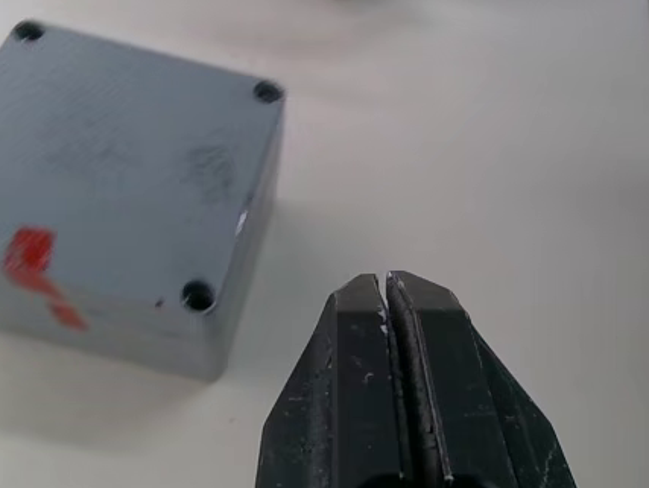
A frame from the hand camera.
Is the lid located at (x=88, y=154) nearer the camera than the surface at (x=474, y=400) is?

no

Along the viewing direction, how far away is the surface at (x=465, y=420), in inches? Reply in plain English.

Relative to the camera, the surface at (x=465, y=420) sits at a depth of 2.5 inches.

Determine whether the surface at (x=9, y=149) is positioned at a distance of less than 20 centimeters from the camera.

yes

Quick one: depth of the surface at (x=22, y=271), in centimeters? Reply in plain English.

From where the picture was taken, the surface at (x=22, y=271) is about 12.9 centimeters away.

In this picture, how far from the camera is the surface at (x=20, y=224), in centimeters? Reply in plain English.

Measured from the camera, the surface at (x=20, y=224) is 13.4 centimeters away.

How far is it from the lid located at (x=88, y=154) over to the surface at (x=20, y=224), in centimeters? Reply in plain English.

The real-world distance between the lid located at (x=88, y=154) and the surface at (x=20, y=224) is approximately 2.4 centimeters.

